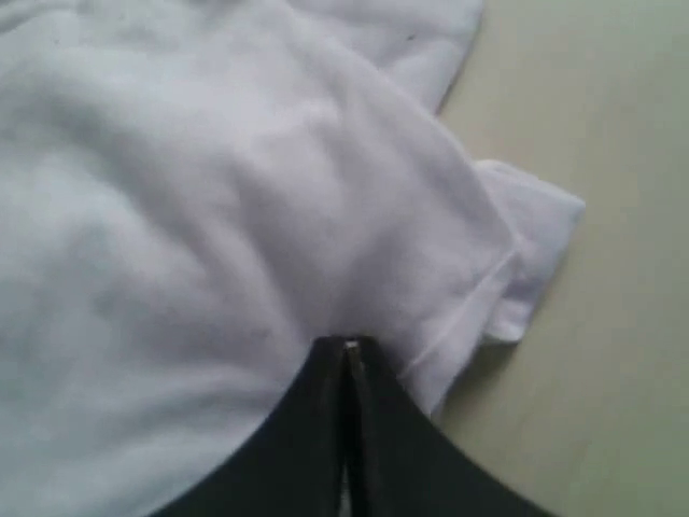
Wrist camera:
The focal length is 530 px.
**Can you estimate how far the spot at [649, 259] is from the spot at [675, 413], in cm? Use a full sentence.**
The estimated distance from the spot at [649, 259] to the spot at [675, 413] is 3.7 cm.

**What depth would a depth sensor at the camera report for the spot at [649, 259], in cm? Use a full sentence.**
The range from the camera to the spot at [649, 259] is 13.4 cm.

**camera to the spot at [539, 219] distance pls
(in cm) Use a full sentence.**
The spot at [539, 219] lies at roughly 13.9 cm from the camera.

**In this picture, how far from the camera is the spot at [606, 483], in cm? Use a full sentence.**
The spot at [606, 483] has a depth from the camera of 12.6 cm.

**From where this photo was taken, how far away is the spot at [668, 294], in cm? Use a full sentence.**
The spot at [668, 294] appears at a camera distance of 13.1 cm.

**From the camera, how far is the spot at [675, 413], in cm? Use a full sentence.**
Relative to the camera, the spot at [675, 413] sits at a depth of 12.5 cm.

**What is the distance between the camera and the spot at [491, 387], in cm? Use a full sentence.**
Seen from the camera, the spot at [491, 387] lies at a depth of 13.5 cm.

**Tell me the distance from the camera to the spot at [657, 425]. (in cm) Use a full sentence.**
By my estimate, the spot at [657, 425] is 12.6 cm from the camera.

